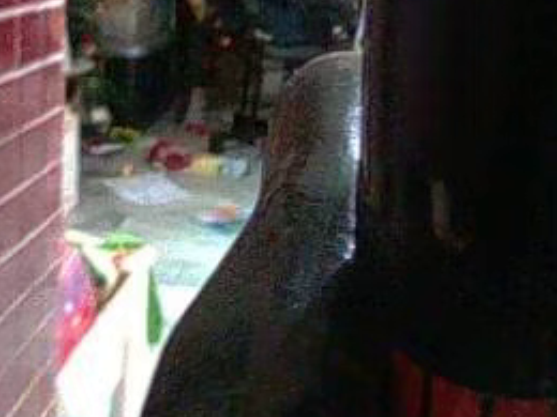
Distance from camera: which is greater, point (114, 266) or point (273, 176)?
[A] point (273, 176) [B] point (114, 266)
[B]
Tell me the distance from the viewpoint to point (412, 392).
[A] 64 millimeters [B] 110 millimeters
[A]
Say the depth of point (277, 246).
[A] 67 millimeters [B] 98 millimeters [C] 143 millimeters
[A]
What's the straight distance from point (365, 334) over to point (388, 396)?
6 millimeters.
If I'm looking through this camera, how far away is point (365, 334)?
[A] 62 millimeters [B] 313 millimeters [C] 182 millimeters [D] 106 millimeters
[A]
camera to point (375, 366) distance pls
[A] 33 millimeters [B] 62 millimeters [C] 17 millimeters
[B]
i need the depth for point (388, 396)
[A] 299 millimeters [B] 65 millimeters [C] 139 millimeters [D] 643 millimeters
[B]
